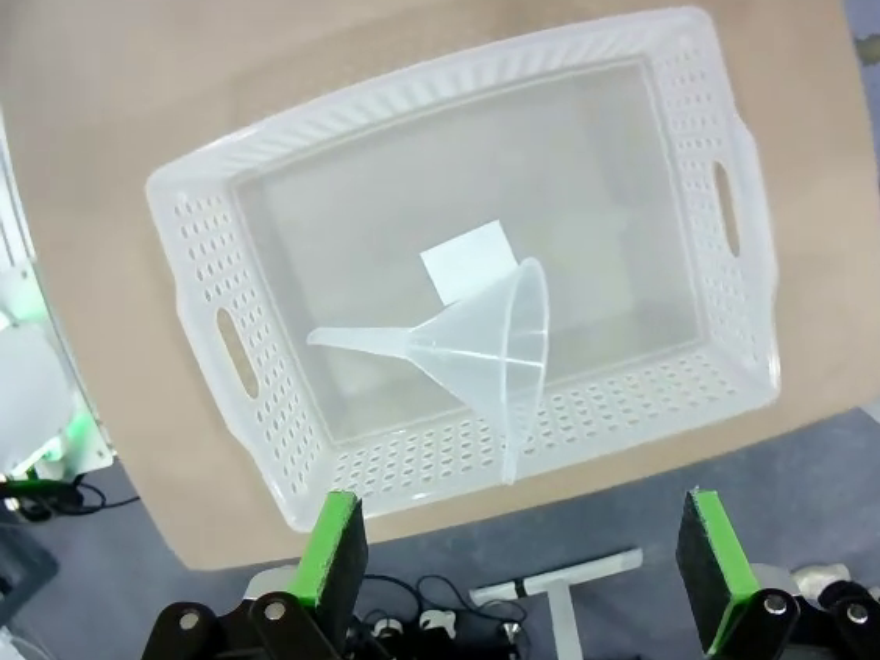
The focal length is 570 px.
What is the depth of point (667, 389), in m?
0.328
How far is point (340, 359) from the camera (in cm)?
34.7
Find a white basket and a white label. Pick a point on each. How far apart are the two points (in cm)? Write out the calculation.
White basket: at (247, 242), depth: about 31.8 cm
White label: at (476, 258), depth: about 33.2 cm
Gap in the image plane: about 14.0 cm
Depth gap = 33.2 - 31.8 = 1.4 cm
Total distance = sqrt(gap in the image plane^2 + depth gap^2) = sqrt(14.0^2 + 1.4^2) = 14.1 cm
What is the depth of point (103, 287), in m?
0.320
